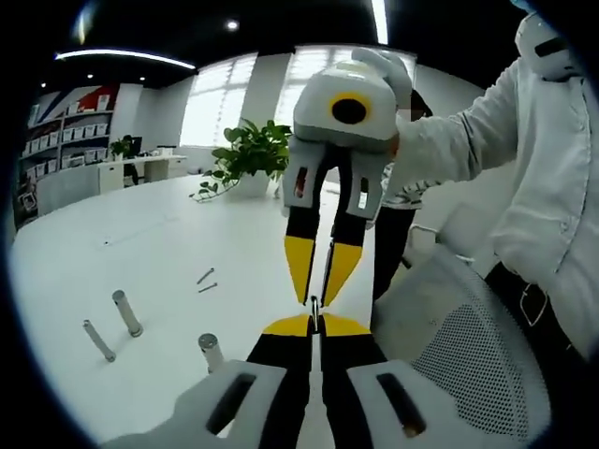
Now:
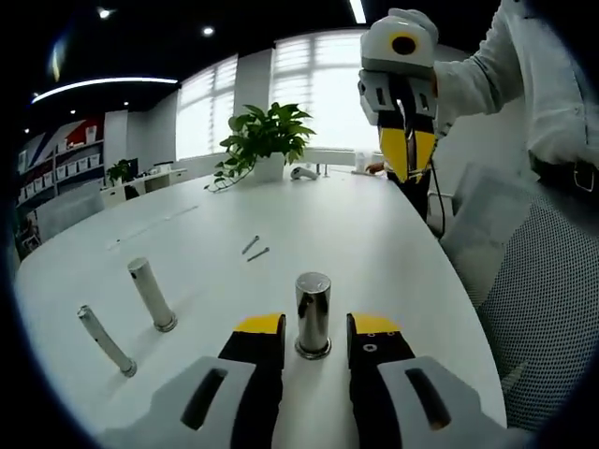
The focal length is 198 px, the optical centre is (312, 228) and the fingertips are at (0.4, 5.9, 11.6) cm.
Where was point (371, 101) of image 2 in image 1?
[286, 188]
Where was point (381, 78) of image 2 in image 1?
[314, 151]
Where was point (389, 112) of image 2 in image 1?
[304, 210]
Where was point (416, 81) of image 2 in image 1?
[362, 158]
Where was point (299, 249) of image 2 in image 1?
[249, 287]
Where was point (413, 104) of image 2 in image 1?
[348, 191]
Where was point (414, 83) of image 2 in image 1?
[357, 160]
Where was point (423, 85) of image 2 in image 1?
[369, 165]
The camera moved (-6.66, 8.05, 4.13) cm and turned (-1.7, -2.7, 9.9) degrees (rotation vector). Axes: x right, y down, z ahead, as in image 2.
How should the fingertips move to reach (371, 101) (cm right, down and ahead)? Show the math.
Same point in image 1: (286, 188)
Lens distortion: too large to triangulate
Depth by eye: about 15.3 cm
Right of the camera: about 5.5 cm
Down from the camera: about -12.0 cm
Offset = (right, down, depth) - fingertips = (5.5, -12.0, 15.3) - (0.4, 5.9, 11.6) = (5.1, -17.9, 3.7) cm
Would closing now pinch that exact spot? no
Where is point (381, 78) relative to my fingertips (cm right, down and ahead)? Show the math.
Same point in image 1: (314, 151)
Lens distortion: too large to triangulate
Depth by eye: about 15.2 cm
Right of the camera: about 7.1 cm
Down from the camera: about -15.6 cm
Offset = (right, down, depth) - fingertips = (7.1, -15.6, 15.2) - (0.4, 5.9, 11.6) = (6.7, -21.5, 3.6) cm
Would closing now pinch that exact spot? no
